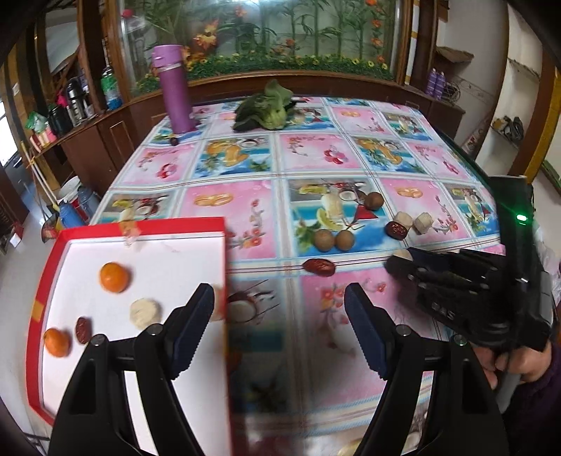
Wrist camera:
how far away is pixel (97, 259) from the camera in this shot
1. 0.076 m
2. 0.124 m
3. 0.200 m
3
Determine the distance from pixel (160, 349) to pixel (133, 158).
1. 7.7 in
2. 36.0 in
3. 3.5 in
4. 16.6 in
4
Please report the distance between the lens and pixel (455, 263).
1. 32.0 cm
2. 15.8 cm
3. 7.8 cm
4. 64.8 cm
2
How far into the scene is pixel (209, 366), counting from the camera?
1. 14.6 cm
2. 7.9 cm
1
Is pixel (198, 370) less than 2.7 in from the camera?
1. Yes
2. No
2
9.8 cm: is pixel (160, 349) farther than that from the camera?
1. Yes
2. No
2
